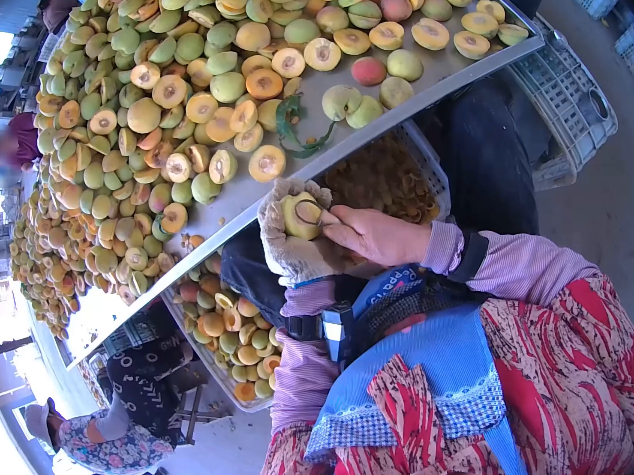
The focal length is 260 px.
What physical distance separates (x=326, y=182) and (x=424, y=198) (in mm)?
253

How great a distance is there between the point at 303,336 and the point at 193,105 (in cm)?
42.1

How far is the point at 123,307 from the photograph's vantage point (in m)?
0.56

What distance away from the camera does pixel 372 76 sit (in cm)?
36.6

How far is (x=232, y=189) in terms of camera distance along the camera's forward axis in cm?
45.9

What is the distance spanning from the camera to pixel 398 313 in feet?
1.09

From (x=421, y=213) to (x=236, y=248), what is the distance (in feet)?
1.48

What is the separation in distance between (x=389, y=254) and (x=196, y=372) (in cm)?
116.5

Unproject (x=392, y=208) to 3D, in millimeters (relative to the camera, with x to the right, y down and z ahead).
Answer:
(184, -70, 620)

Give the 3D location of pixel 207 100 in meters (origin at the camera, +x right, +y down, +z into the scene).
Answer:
(-0.193, -0.250, 0.399)

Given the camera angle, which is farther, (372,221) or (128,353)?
(128,353)

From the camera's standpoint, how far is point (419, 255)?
26.4 cm

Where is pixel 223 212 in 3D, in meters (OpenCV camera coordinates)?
(-0.172, -0.047, 0.461)

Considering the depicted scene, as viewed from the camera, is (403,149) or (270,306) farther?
(403,149)

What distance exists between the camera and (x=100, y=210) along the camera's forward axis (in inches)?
17.67

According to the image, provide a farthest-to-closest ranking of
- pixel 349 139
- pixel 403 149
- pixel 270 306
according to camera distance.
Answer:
pixel 403 149 > pixel 270 306 > pixel 349 139

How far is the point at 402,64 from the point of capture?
0.33 metres

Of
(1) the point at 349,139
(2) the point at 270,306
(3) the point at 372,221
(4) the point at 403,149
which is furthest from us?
(4) the point at 403,149

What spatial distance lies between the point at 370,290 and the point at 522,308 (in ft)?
0.74

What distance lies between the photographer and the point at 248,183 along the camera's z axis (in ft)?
1.48

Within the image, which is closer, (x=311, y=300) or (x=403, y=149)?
(x=311, y=300)

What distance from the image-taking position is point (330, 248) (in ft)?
1.08

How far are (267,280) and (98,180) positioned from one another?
0.45 meters
